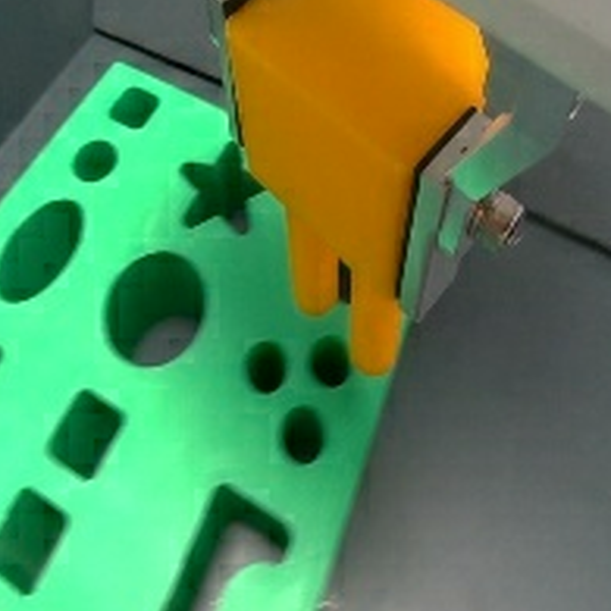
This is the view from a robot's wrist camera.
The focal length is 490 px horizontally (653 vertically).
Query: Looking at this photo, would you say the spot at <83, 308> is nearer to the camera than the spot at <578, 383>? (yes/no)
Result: yes
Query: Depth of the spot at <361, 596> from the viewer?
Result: The spot at <361, 596> sits about 25 centimeters away.
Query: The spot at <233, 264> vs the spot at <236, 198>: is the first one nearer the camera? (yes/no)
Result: yes
